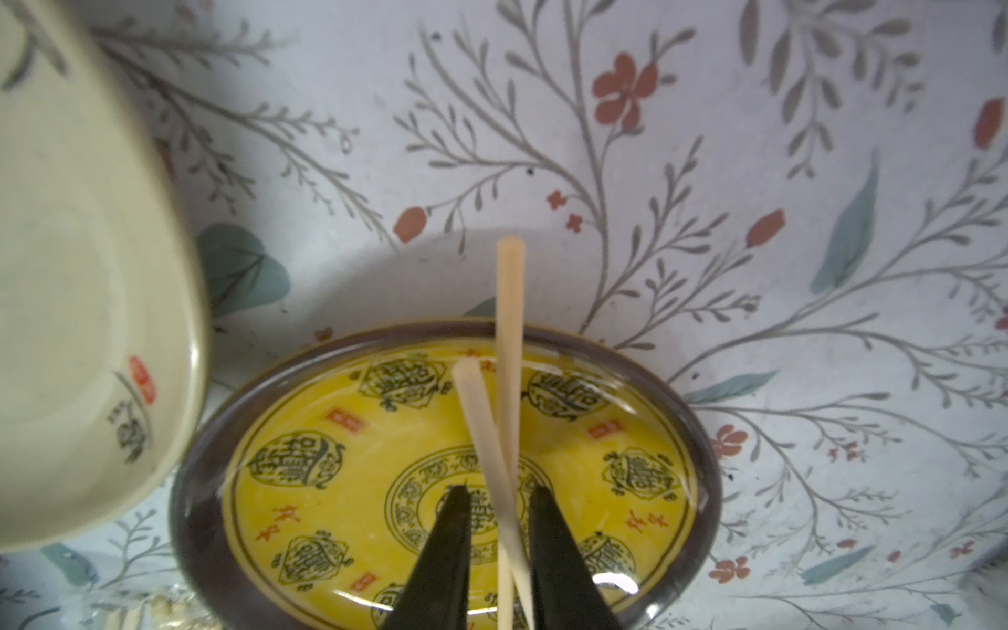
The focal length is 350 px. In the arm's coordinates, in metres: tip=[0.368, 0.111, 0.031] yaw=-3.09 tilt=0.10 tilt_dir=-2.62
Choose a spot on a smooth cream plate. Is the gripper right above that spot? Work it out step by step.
Smooth cream plate: pixel (82, 274)
Spot straight below the gripper: (497, 454)
Error right in the image ≈ -0.088 m
Error up in the image ≈ 0.061 m
Image right, in the arm's axes = (cos(yaw), sin(yaw)) = (cos(-3.09), sin(-3.09)) = (-0.999, -0.052)
Image up, in the arm's axes = (-sin(yaw), cos(yaw)) = (0.052, -0.999)
Move = error right × image right + error up × image up = -0.088 × (-0.999, -0.052) + 0.061 × (0.052, -0.999) = (0.091, -0.056) m
Goal = tip + move = (0.368, 0.111) + (0.091, -0.056) = (0.459, 0.055) m
Length of the move = √(0.091² + (-0.056)²) = 0.107 m
Lined up (within 0.02 m)? 0.107 ≥ 0.02, so no
